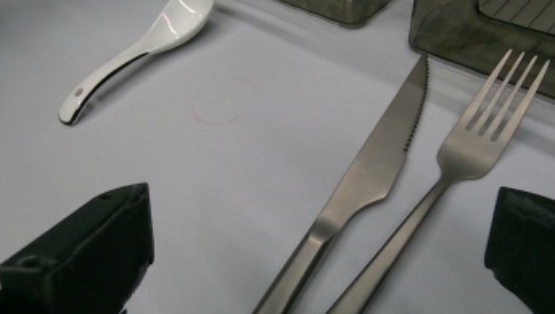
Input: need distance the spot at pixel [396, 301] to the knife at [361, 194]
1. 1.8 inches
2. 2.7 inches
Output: 1.
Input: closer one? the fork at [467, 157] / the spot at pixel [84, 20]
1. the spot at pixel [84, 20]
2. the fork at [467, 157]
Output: 2.
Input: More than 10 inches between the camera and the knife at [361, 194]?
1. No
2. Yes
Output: 1.
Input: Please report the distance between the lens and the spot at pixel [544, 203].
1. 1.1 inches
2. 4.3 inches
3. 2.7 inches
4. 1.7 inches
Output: 3.
